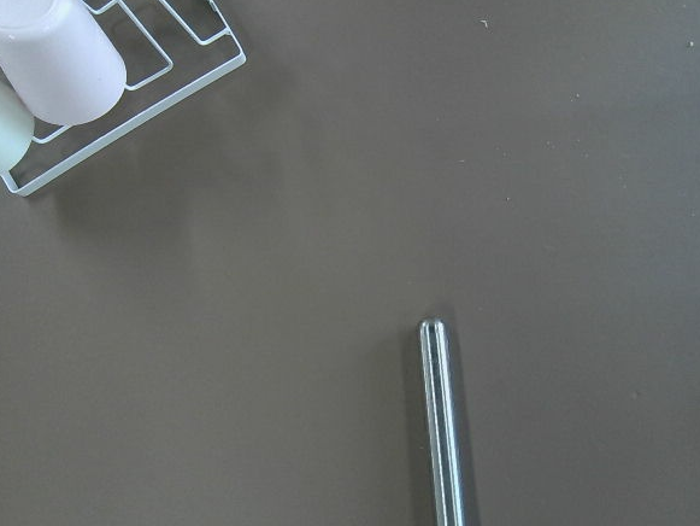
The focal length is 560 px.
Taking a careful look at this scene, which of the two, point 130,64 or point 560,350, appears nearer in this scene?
point 560,350

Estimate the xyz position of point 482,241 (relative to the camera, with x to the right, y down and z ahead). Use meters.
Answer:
(0.111, -0.018, 0.468)

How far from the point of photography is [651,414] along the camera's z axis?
1.470 feet

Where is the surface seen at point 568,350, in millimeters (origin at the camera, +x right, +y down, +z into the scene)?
(178, 71, 456)

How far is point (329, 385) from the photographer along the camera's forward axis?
0.461m

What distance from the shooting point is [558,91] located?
0.478m

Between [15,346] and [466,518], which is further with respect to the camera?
[15,346]

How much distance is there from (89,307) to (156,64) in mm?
217

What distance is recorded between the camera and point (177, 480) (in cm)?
45.8

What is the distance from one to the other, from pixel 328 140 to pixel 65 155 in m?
0.228

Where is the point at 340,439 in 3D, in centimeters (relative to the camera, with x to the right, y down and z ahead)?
(-0.8, 14.3, 45.6)

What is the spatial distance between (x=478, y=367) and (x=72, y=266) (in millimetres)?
351

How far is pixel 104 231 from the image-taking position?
0.481 metres

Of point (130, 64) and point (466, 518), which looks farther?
point (130, 64)

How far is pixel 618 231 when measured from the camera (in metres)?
0.464

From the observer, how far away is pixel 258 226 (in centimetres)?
47.6

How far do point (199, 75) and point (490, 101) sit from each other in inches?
9.99

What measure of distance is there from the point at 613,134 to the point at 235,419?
396mm

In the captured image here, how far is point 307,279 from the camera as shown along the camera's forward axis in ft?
1.542

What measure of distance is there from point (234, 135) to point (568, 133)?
0.286m

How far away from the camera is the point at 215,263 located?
474mm
